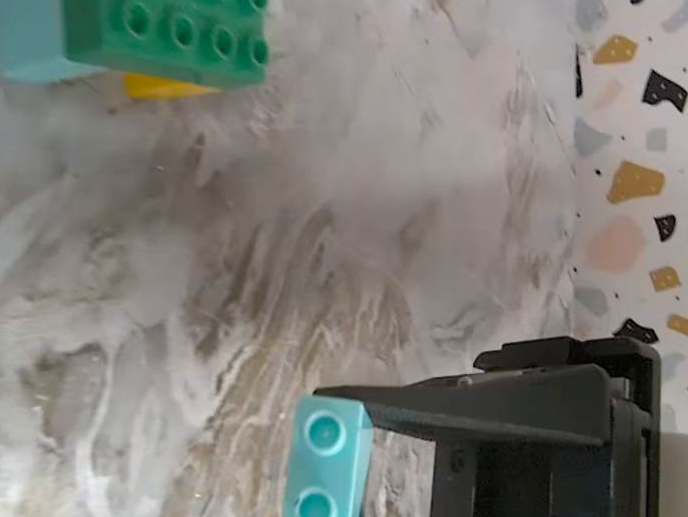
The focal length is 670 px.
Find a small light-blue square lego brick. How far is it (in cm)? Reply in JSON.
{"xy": [328, 474], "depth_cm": 15.6}
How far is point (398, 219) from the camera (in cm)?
40.9
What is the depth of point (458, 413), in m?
0.177
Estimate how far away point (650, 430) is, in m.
0.197
